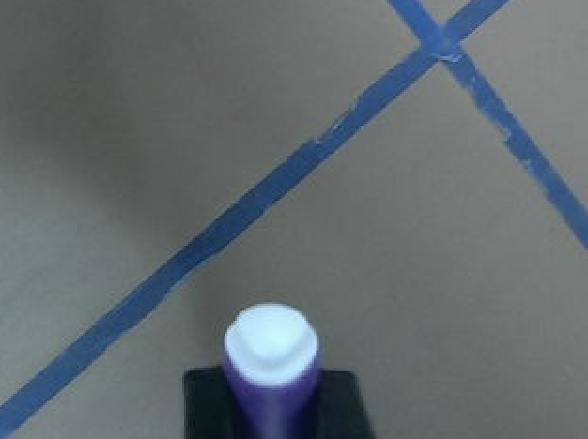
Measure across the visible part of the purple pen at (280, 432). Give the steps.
True size: about 1.2 cm
Edge pixels: (237, 432), (312, 432)
Size in pixels = 312 - 237 = 75 px
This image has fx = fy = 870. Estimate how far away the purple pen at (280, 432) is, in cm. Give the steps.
Depth = focal length * true size / size in pixels = 870 * 1.2 / 75 = 13.9 cm
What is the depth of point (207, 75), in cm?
32.7
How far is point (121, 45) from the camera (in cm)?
32.2
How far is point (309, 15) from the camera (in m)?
0.333
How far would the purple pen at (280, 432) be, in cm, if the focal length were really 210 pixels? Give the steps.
Depth = focal length * true size / size in pixels = 210 * 1.2 / 75 = 3.4 cm
